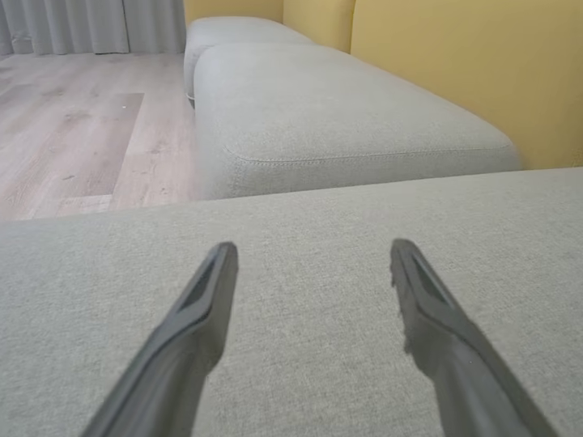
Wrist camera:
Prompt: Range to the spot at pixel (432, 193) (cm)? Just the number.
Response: 41.6

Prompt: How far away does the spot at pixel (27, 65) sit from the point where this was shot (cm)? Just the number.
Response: 283.0

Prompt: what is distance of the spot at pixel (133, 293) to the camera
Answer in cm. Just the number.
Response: 26.8

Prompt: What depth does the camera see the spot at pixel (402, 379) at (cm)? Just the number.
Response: 20.7

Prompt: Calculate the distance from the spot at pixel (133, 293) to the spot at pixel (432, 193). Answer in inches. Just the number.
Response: 12.0

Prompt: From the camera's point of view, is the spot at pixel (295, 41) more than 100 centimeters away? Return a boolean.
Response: True

